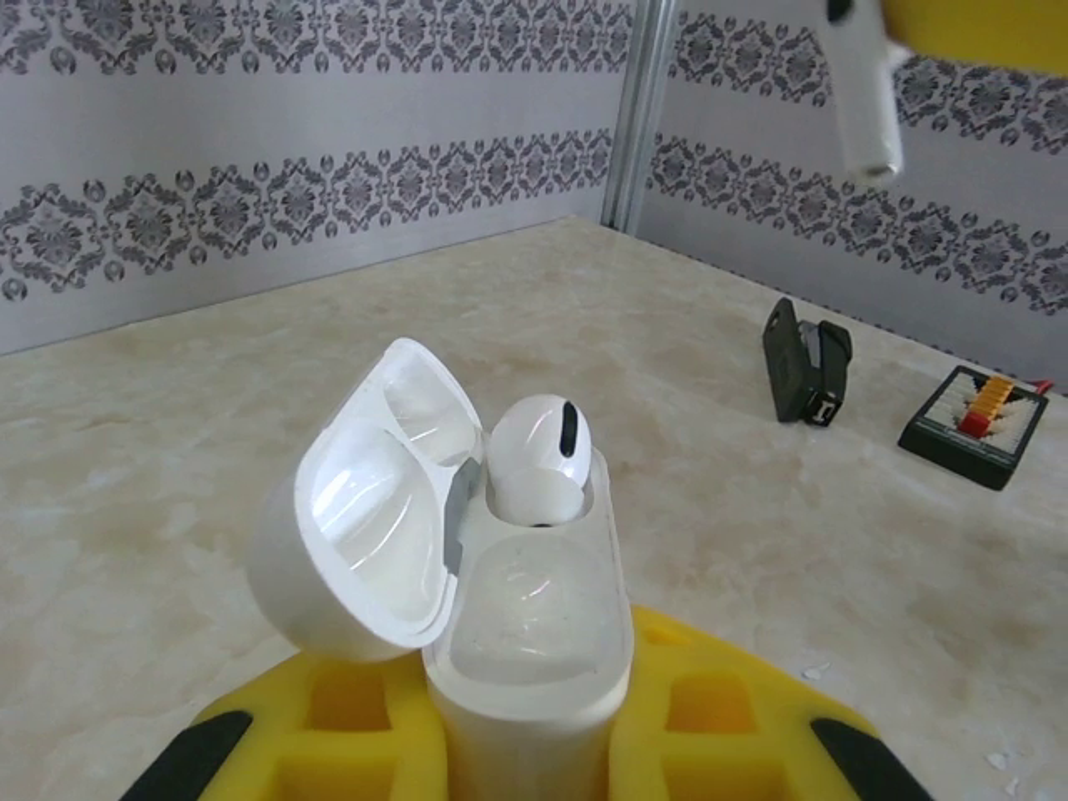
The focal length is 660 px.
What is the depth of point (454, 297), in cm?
58.3
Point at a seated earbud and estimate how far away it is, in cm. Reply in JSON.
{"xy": [539, 451], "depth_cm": 8.9}
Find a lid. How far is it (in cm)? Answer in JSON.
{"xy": [354, 554], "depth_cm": 6.3}
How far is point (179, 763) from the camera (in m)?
0.055
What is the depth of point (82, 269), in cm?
44.5
